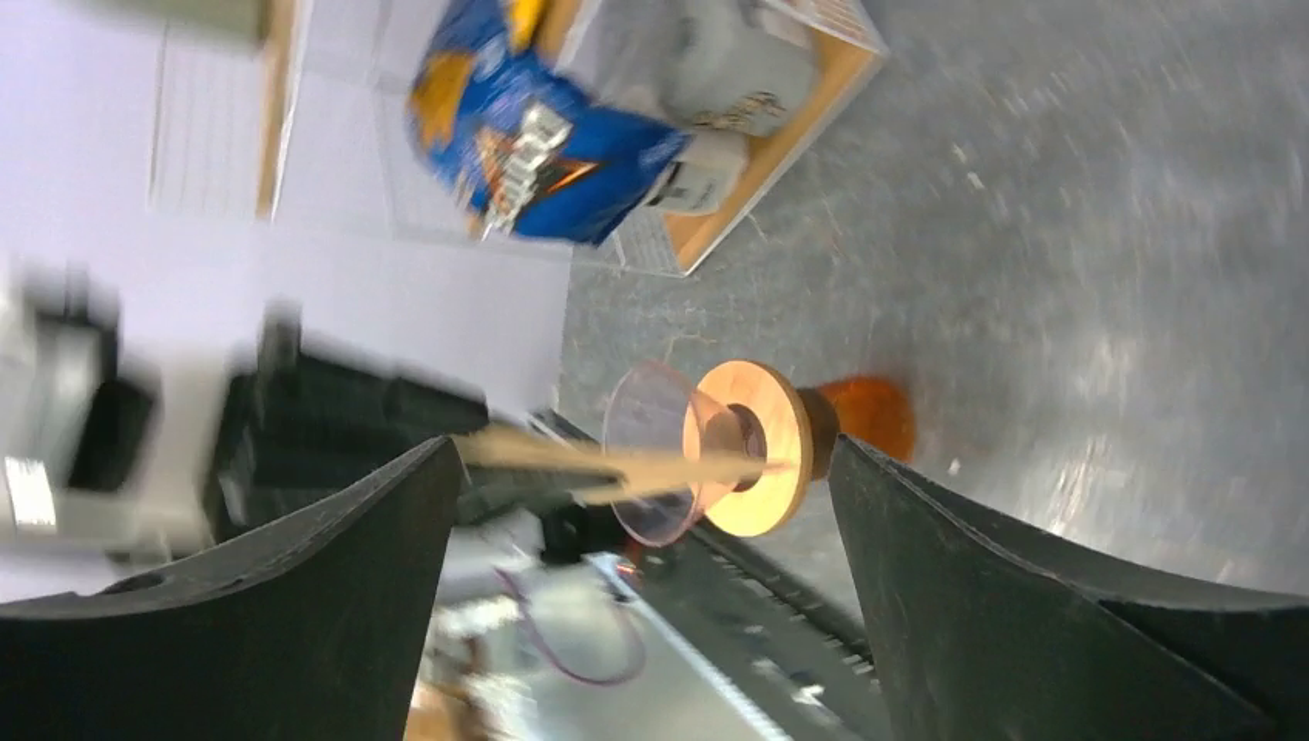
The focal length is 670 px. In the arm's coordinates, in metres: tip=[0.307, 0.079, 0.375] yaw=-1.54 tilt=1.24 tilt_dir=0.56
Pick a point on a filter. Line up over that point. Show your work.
Filter: pixel (531, 448)
Going straight down, the gripper lands at: (1201, 427)
Error right in the picture ≈ -0.092 m
Error up in the picture ≈ -0.002 m
Picture right, in the arm's axes = (cos(yaw), sin(yaw)) = (cos(-1.54), sin(-1.54)) = (0.031, -1.000)
Picture up, in the arm's axes = (-sin(yaw), cos(yaw)) = (1.000, 0.031)
Move = error right × picture right + error up × picture up = -0.092 × (0.031, -1.000) + (-0.002) × (1.000, 0.031) = (-0.005, 0.092) m
Goal = tip + move = (0.307, 0.079) + (-0.005, 0.092) = (0.302, 0.171) m
Length of the move = √((-0.005)² + 0.092²) = 0.092 m
Lined up before moving (within 0.02 m)? 0.092 ≥ 0.02, so no
